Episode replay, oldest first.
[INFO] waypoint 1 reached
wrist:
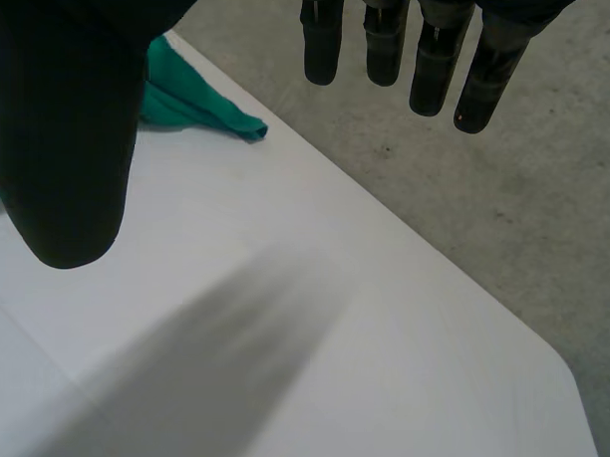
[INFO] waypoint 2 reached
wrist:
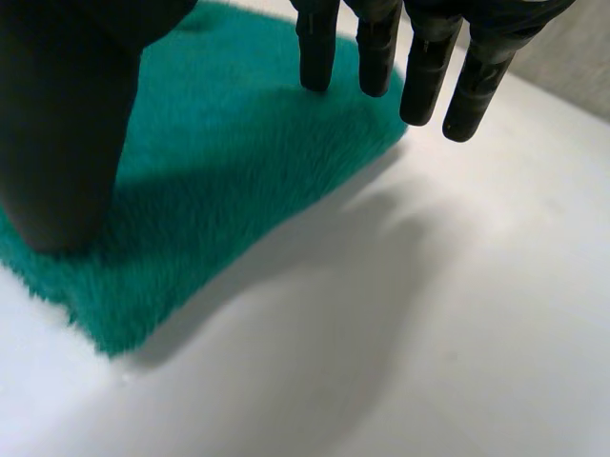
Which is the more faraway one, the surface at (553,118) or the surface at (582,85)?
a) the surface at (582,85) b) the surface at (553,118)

a

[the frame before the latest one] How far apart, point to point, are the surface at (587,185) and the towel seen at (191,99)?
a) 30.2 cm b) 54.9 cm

b

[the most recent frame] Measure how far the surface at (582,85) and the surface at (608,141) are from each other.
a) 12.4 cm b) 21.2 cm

a

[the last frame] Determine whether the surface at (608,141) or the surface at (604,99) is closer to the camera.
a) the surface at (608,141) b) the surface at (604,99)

a

